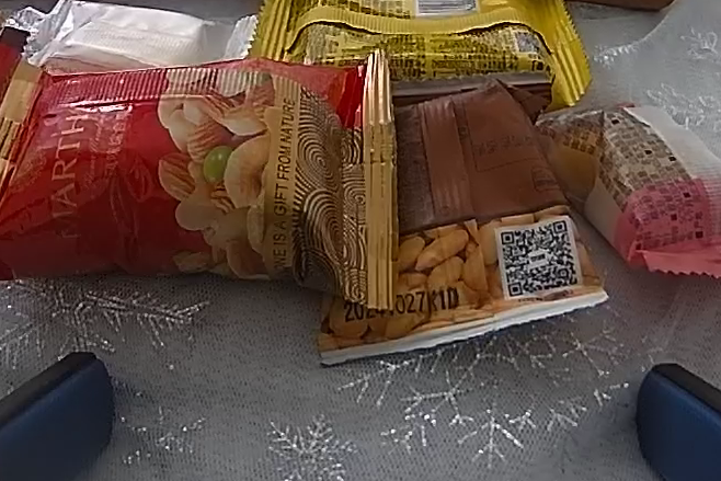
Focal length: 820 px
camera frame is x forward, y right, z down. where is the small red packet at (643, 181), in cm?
(16.1, 5.5, 0.1)

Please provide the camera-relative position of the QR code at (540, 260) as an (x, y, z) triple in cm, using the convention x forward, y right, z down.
(15.3, 3.2, 1.6)

